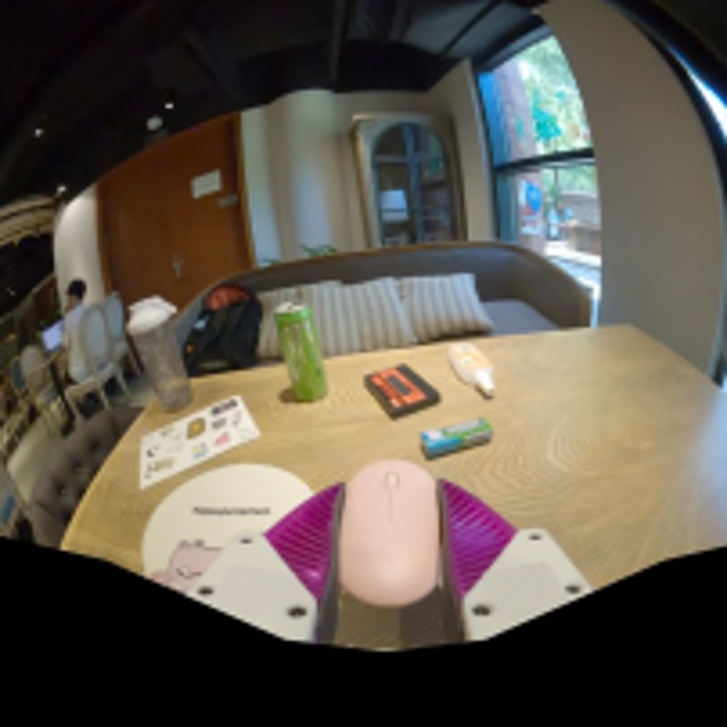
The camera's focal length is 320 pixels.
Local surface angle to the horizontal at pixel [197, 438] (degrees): 1
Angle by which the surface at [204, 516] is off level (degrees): 0
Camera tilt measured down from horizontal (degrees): 26
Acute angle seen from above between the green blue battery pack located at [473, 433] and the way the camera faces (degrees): 89
